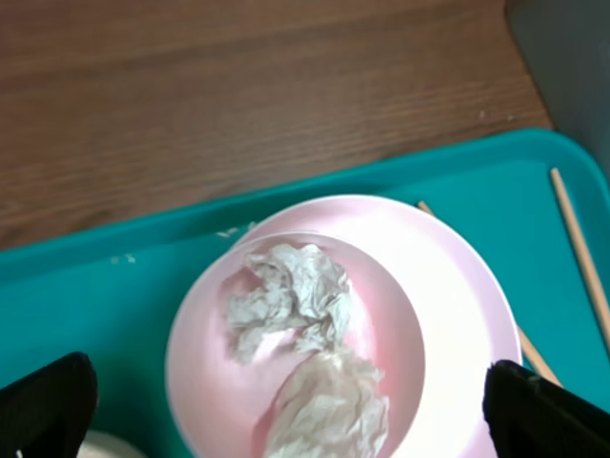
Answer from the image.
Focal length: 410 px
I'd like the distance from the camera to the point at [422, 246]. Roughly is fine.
roughly 24 cm
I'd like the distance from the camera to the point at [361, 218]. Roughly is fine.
roughly 24 cm
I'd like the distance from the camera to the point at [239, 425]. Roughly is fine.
roughly 21 cm
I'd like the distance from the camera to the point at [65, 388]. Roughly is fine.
roughly 8 cm
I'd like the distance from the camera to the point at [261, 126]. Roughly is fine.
roughly 26 cm
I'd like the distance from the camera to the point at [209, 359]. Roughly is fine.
roughly 21 cm
